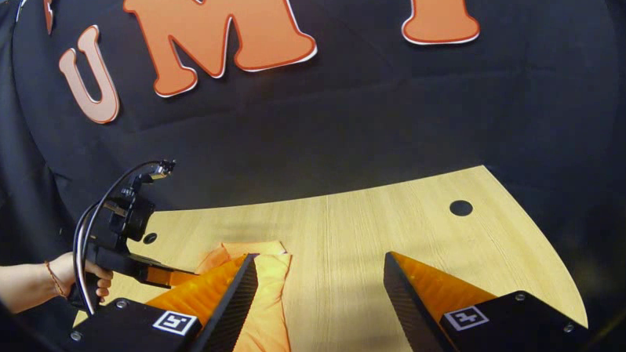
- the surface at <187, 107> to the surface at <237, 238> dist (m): 0.37
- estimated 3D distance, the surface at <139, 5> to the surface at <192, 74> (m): 0.23
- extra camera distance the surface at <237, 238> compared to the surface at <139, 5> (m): 0.28
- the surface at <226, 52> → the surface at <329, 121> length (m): 0.25
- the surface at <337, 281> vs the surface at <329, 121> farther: surface at <329, 121>
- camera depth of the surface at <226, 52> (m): 0.39
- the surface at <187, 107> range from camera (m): 0.48
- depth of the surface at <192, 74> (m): 0.42
